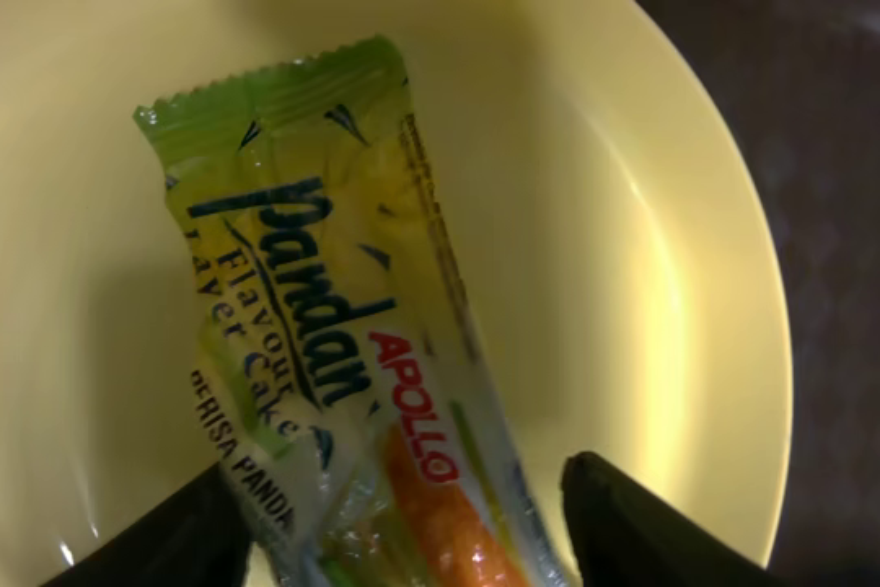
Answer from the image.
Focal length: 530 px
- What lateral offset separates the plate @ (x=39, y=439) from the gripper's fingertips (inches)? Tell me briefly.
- Roughly 2.4 inches left for the plate @ (x=39, y=439).
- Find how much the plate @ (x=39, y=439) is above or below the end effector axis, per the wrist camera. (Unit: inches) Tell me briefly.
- Around 0.4 inches up, I think.
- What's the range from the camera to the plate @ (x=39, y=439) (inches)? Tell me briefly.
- 3.6 inches or so.
